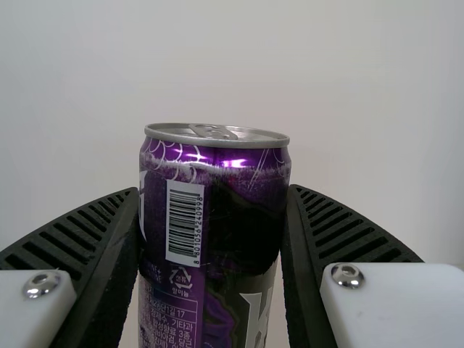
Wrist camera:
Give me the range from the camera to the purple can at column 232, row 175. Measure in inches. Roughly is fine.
Looks like 3 inches.

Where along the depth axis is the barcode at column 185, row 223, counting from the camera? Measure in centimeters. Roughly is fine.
9 centimeters, roughly.

